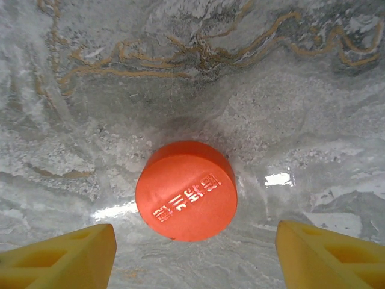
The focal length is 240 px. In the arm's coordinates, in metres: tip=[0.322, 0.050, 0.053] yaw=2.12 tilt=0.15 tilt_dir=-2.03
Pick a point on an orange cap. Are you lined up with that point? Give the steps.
Orange cap: at (185, 190)
Going straight down, the gripper lands at: (199, 203)
Gap right in the picture ≈ -0.006 m
Gap up in the picture ≈ 0.007 m
Picture right, in the arm's axes = (cos(yaw), sin(yaw)) = (cos(2.12), sin(2.12)) = (-0.522, 0.853)
Picture up, in the arm's axes = (-sin(yaw), cos(yaw)) = (-0.853, -0.522)
Move = gap right × picture right + gap up × picture up = -0.006 × (-0.522, 0.853) + 0.007 × (-0.853, -0.522) = (-0.003, -0.009) m
New position = tip + move = (0.322, 0.050) + (-0.003, -0.009) = (0.319, 0.041) m
Length of the move = √((-0.003)² + (-0.009)²) = 0.009 m
Lined up (within 0.02 m)? 0.009 < 0.02, so yes
